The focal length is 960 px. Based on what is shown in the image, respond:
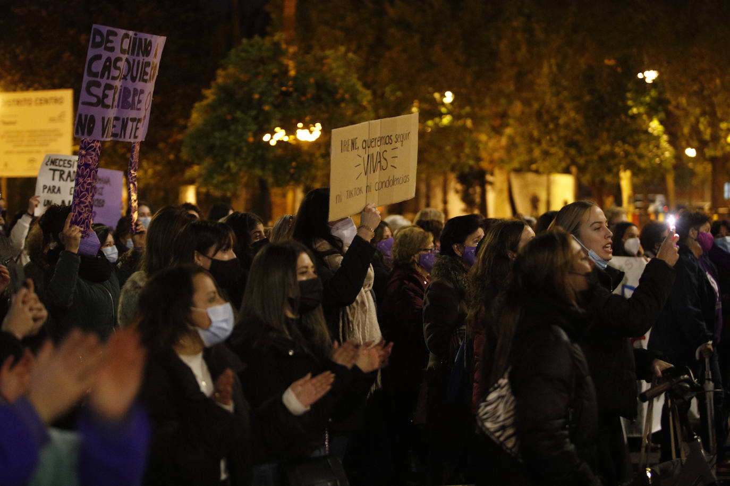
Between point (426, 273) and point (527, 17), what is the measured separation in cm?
2288

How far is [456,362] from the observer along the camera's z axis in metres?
5.45

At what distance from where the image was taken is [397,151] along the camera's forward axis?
631 centimetres

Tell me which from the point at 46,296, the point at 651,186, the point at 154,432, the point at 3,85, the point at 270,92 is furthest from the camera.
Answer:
the point at 651,186

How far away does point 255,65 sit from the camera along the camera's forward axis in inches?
791

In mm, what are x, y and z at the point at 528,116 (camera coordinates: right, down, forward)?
(4991, -3871, 29250)

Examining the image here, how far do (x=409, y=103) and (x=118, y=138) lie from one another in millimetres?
21965

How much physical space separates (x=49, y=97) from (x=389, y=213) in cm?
1967

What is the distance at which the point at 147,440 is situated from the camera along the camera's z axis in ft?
8.45

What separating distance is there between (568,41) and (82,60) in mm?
14346

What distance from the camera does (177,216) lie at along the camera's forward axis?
17.6 ft

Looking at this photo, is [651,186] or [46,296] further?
[651,186]

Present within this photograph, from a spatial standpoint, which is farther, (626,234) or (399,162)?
(626,234)

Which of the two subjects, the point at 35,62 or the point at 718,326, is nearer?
the point at 718,326

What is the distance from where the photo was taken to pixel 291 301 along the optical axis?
4258 mm

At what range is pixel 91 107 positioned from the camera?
736 cm

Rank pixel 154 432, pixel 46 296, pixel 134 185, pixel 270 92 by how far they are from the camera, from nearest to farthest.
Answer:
pixel 154 432
pixel 46 296
pixel 134 185
pixel 270 92

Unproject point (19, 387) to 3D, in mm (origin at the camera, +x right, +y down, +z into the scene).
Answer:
(-895, 374, 2480)

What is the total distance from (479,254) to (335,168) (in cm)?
109

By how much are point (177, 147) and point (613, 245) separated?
2289cm

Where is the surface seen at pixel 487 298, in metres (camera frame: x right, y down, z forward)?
(0.60, 0.27, 4.72)

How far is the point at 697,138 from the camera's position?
2955 cm

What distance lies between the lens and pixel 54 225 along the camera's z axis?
20.6 ft
